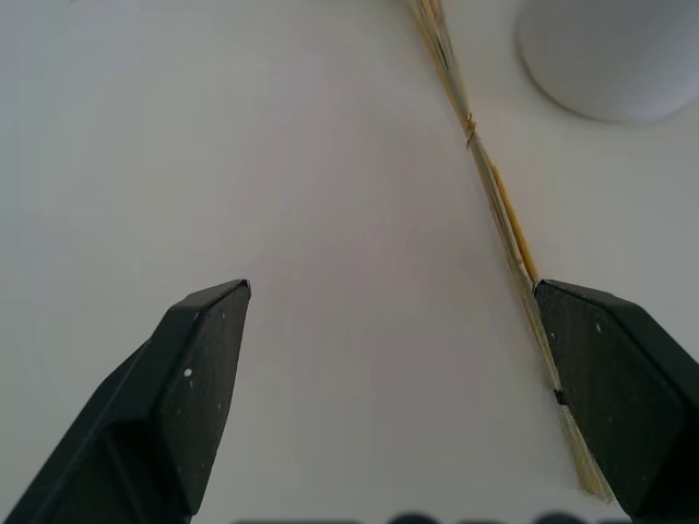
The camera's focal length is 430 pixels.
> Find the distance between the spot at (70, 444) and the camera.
About 5.6 centimeters
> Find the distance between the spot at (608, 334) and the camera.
About 7.3 centimeters
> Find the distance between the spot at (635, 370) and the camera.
About 6.6 centimeters
